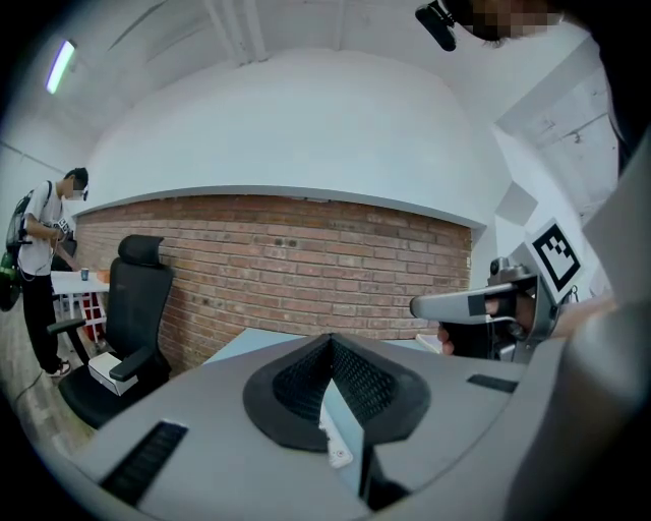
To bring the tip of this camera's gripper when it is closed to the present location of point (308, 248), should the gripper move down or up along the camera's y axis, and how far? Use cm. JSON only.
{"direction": "up", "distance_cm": 10.4}

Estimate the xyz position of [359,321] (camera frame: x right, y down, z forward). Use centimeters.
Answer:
(15.7, 30.6, 72.2)

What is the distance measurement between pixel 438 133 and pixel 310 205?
0.927 m

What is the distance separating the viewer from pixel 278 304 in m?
0.712

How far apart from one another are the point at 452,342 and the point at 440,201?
0.752 m

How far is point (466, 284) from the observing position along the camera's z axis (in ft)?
2.508

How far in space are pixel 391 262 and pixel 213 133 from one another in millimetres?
1244

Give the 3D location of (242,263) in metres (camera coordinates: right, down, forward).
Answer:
(-0.430, 0.019, 0.718)

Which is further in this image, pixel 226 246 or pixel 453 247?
pixel 453 247

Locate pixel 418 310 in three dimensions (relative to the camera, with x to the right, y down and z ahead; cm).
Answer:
(9.6, 5.5, 14.5)

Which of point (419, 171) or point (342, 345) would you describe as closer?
point (342, 345)

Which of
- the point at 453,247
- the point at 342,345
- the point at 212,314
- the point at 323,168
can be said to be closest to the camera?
the point at 342,345

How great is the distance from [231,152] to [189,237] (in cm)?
53.3

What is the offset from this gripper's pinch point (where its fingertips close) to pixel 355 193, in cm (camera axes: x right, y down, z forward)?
(11.1, -33.5, 51.7)

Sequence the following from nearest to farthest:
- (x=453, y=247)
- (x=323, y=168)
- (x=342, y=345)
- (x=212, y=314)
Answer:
(x=342, y=345) < (x=323, y=168) < (x=212, y=314) < (x=453, y=247)

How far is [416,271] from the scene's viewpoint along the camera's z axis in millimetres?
755

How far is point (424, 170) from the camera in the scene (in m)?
0.640

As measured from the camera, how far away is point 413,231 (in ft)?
2.520

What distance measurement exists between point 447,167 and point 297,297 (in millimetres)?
1065

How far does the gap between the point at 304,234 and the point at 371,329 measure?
58.1 cm

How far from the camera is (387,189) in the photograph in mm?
626

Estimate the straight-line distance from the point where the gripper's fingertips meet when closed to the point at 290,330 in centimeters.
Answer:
69.1

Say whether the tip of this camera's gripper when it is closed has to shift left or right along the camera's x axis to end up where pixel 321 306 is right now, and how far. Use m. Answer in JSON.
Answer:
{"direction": "left", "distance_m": 0.036}

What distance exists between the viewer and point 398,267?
0.752 metres

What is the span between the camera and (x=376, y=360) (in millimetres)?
66

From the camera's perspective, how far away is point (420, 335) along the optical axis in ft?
2.349

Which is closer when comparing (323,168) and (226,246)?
(323,168)
